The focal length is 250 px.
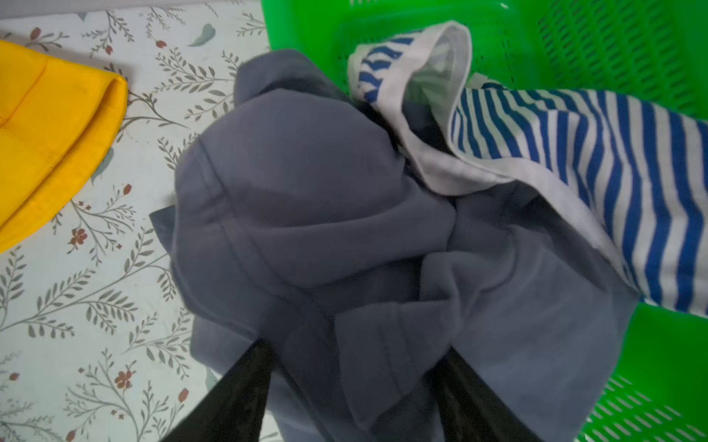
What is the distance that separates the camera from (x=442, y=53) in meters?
0.136

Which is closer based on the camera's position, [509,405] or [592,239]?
[509,405]

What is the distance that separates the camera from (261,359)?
0.276 ft

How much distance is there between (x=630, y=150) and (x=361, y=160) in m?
0.136

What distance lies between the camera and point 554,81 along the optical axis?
22.6cm

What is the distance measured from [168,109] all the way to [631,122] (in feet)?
1.059

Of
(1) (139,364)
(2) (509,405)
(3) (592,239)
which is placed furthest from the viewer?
(1) (139,364)

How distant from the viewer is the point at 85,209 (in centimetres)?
20.7

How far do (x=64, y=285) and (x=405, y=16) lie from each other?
36.6 centimetres

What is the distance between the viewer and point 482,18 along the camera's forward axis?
0.241 m

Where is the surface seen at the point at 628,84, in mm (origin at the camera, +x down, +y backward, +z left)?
(-88, -177, -199)

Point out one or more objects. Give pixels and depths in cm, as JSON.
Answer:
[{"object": "green basket", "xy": [575, 38], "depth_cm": 20.3}]

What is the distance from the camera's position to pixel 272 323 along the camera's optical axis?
9.1cm

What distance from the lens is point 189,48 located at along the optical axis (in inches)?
8.85

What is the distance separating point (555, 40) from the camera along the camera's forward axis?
0.218m

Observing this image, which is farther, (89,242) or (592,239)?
(89,242)

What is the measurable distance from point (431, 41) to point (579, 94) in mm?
97

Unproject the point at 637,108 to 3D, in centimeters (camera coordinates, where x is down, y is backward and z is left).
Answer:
(-5.3, -12.8, -15.0)
